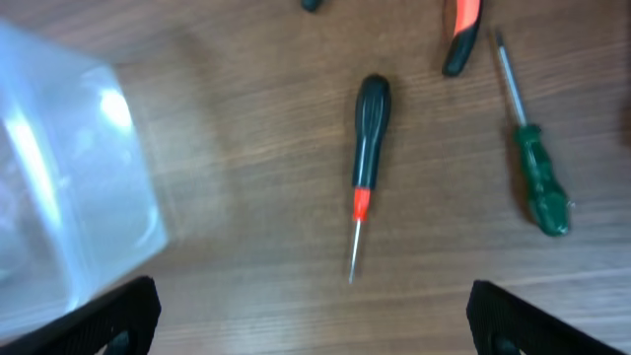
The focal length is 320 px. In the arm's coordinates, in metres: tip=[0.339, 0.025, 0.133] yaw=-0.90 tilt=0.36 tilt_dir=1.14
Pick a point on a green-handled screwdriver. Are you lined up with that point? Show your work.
Green-handled screwdriver: pixel (537, 187)
Going straight down, the gripper lands at: (346, 202)
Gap right in the picture ≈ 0.121 m
Gap up in the picture ≈ 0.017 m
Picture right, in the arm's axes = (cos(yaw), sin(yaw)) = (cos(-0.90), sin(-0.90)) = (0.622, -0.783)
Picture up, in the arm's axes = (-sin(yaw), cos(yaw)) = (0.783, 0.622)
Move = gap right · picture right + gap up · picture up = 0.121 · (0.622, -0.783) + 0.017 · (0.783, 0.622) = (0.089, -0.084) m
New position = tip + move = (0.339, 0.025) + (0.089, -0.084) = (0.428, -0.059) m
Length of the move = √(0.089² + (-0.084)²) = 0.122 m
Lined up (within 0.02 m)? 0.122 ≥ 0.02, so no
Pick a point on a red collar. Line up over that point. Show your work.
Red collar: pixel (361, 204)
Going straight down, the gripper lands at: (346, 202)
Gap right in the picture ≈ 0.011 m
Gap up in the picture ≈ 0.001 m
Picture right, in the arm's axes = (cos(yaw), sin(yaw)) = (cos(-0.90), sin(-0.90)) = (0.622, -0.783)
Picture up, in the arm's axes = (-sin(yaw), cos(yaw)) = (0.783, 0.622)
Move = gap right · picture right + gap up · picture up = 0.011 · (0.622, -0.783) + 0.001 · (0.783, 0.622) = (0.008, -0.008) m
New position = tip + move = (0.339, 0.025) + (0.008, -0.008) = (0.347, 0.017) m
Length of the move = √(0.008² + (-0.008)²) = 0.011 m
Lined up before the move (within 0.02 m)? 0.011 < 0.02, so yes
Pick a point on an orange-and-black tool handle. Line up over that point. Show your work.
Orange-and-black tool handle: pixel (458, 29)
Going straight down, the gripper lands at: (346, 202)
Gap right in the picture ≈ 0.069 m
Gap up in the picture ≈ 0.115 m
Picture right, in the arm's axes = (cos(yaw), sin(yaw)) = (cos(-0.90), sin(-0.90)) = (0.622, -0.783)
Picture up, in the arm's axes = (-sin(yaw), cos(yaw)) = (0.783, 0.622)
Move = gap right · picture right + gap up · picture up = 0.069 · (0.622, -0.783) + 0.115 · (0.783, 0.622) = (0.133, 0.018) m
New position = tip + move = (0.339, 0.025) + (0.133, 0.018) = (0.472, 0.043) m
Length of the move = √(0.133² + 0.018²) = 0.134 m
Lined up before the move (within 0.02 m)? 0.134 ≥ 0.02, so no
